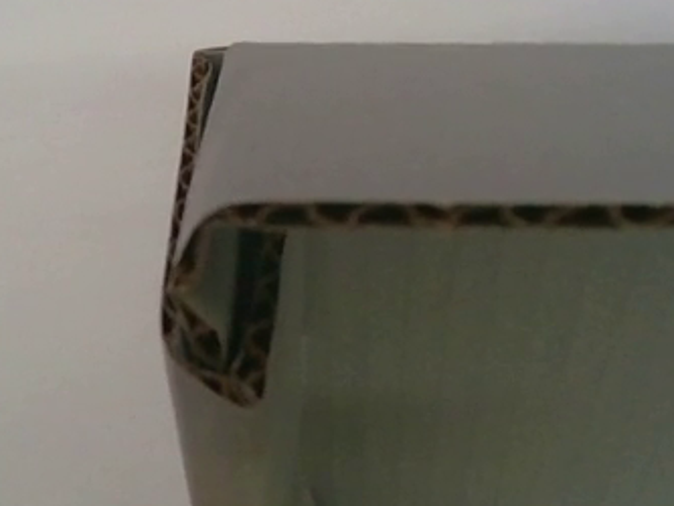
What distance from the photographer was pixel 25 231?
0.727 ft

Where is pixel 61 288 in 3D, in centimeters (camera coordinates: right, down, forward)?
(-7.7, 1.0, 21.6)

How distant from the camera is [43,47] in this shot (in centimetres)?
25.2

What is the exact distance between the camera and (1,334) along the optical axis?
0.21m

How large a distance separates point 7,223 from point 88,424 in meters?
0.07

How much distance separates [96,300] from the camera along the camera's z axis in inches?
8.50

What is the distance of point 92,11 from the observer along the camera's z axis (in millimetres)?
261

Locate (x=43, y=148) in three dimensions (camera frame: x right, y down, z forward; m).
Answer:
(-0.089, -0.032, 0.235)

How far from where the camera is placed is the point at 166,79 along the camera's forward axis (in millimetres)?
253

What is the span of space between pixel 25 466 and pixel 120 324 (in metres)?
0.04

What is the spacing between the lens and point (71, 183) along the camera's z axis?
0.758 ft

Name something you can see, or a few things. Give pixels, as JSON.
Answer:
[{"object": "paper box", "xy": [590, 415]}]

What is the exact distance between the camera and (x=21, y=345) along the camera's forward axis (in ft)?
0.68
